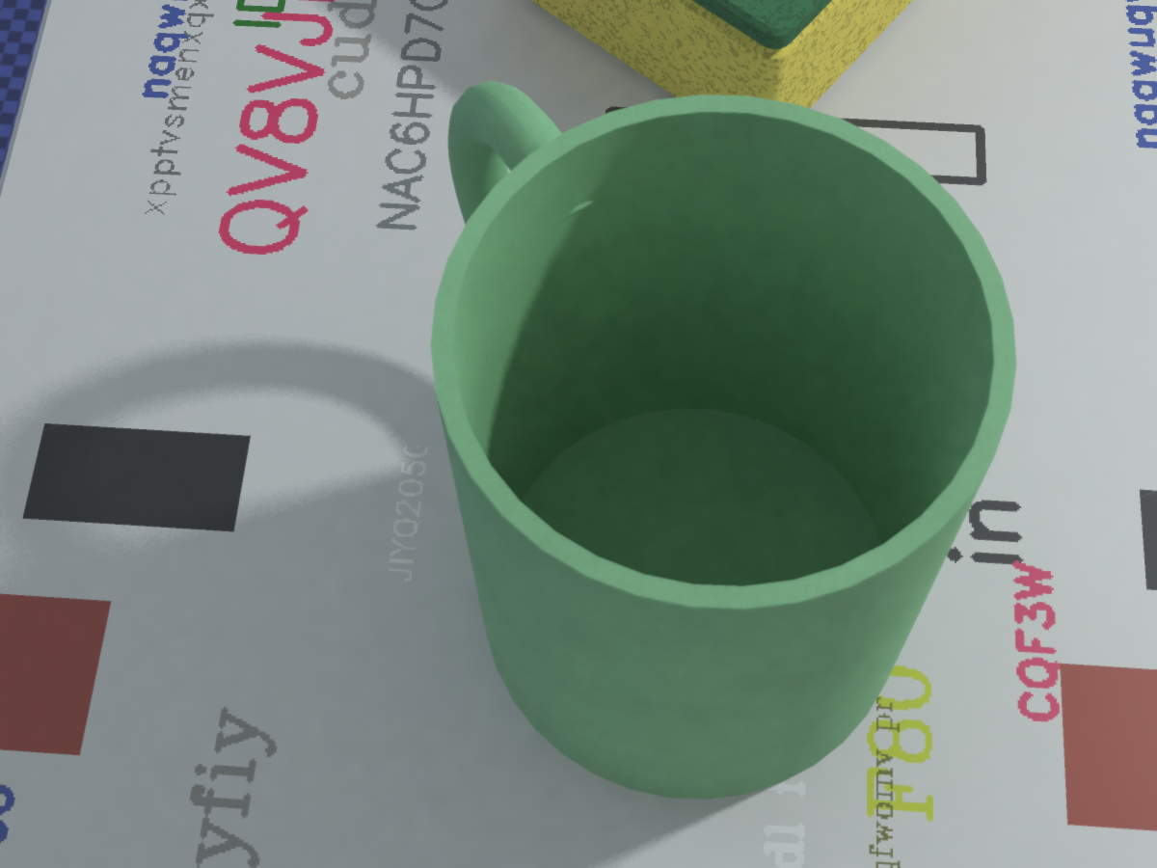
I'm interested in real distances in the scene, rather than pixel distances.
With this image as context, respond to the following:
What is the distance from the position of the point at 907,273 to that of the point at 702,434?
8.2cm

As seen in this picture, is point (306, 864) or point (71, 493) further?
point (71, 493)

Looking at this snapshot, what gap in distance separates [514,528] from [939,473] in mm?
80

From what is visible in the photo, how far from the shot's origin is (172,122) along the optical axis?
0.371 meters

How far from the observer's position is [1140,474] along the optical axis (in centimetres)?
33.1

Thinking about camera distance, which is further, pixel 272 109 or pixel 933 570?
pixel 272 109

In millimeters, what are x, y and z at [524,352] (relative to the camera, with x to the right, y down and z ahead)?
(-9, -13, 283)

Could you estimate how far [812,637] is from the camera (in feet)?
0.756

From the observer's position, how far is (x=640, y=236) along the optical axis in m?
0.275

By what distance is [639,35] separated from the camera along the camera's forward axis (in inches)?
14.19

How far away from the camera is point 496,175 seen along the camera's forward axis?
29.7cm

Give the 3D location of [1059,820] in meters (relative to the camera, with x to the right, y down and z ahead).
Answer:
(0.085, 0.068, 0.302)

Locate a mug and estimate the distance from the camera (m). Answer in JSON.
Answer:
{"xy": [708, 421], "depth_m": 0.333}

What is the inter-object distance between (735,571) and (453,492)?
0.187ft

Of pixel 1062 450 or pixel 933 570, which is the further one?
pixel 1062 450

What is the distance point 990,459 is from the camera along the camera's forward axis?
0.223 meters

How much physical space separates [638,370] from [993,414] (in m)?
0.102

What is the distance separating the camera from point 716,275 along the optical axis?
28.8cm
